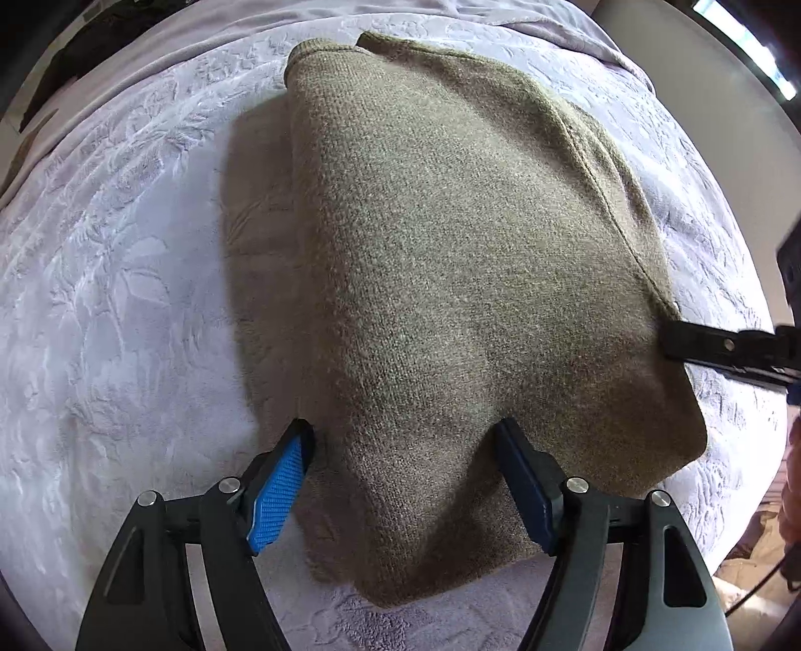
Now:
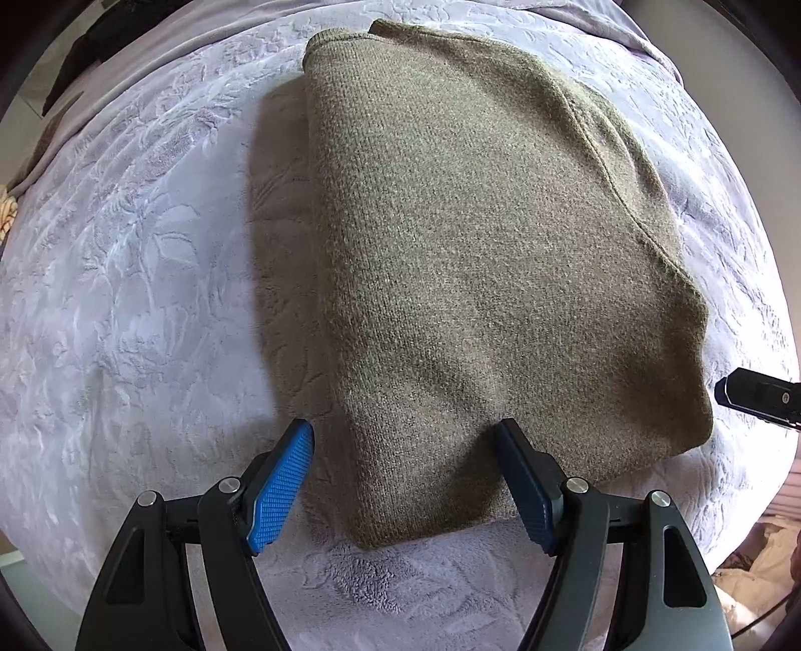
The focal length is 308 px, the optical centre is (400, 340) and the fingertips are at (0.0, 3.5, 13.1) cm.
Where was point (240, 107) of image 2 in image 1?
[212, 129]
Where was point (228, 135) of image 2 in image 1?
[199, 159]
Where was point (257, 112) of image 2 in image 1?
[231, 134]
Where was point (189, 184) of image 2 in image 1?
[159, 213]
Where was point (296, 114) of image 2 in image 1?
[273, 136]
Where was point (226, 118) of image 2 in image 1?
[197, 140]
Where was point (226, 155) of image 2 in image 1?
[198, 181]
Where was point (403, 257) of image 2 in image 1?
[417, 308]
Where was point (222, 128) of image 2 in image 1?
[193, 151]
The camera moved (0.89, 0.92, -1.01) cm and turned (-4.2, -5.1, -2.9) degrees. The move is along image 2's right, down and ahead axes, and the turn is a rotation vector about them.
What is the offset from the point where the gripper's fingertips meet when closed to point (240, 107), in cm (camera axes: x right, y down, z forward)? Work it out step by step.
Match in image 1: (212, 129)
Lens distortion: too large to triangulate
Depth ≈ 14.0 cm
Right of the camera ≈ -10.8 cm
Down from the camera ≈ -15.6 cm
Offset = (right, down, depth) − fingertips = (-10.8, -15.6, 14.0) − (0.0, 3.5, 13.1) = (-10.8, -19.1, 0.9) cm
If I closed now, would that point be between the fingertips? no
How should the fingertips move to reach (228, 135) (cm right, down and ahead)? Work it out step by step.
Match in image 1: (199, 159)
Lens distortion: too large to triangulate
Depth ≈ 13.8 cm
Right of the camera ≈ -10.9 cm
Down from the camera ≈ -12.9 cm
Offset = (right, down, depth) − fingertips = (-10.9, -12.9, 13.8) − (0.0, 3.5, 13.1) = (-10.9, -16.4, 0.7) cm
If I closed now, would that point be between the fingertips? no
